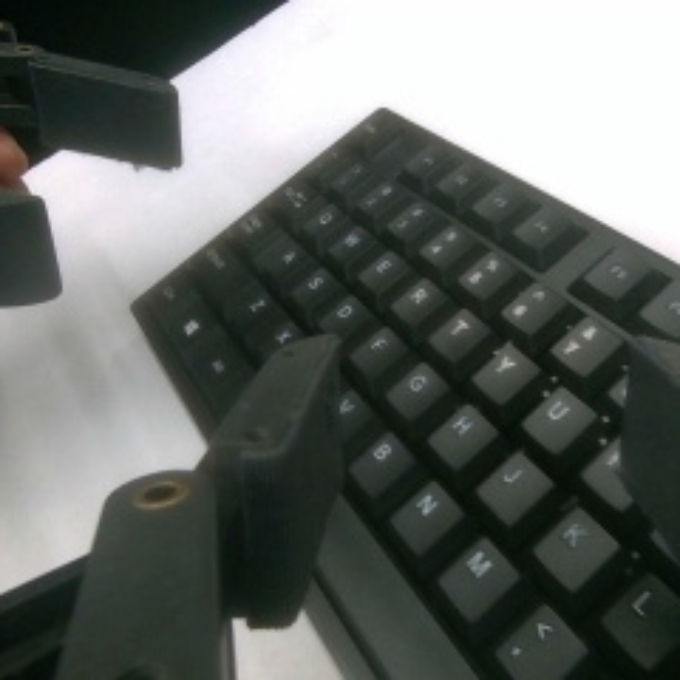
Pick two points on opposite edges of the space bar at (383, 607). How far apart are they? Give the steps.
Actual size ~ 1.5 cm
Opposite edges: (353, 630), (410, 588)
Size in pixels = sqrt((410 - 353)**2 + (630 - 588)**2) = 71 px
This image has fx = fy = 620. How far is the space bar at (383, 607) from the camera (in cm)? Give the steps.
Depth = focal length * actual size / size in pixels = 620 * 1.5 / 71 = 13.1 cm
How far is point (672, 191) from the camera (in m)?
0.20
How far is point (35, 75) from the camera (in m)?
0.17
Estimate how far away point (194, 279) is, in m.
0.23
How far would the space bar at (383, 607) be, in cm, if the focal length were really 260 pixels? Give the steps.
Depth = focal length * actual size / size in pixels = 260 * 1.5 / 71 = 5.5 cm
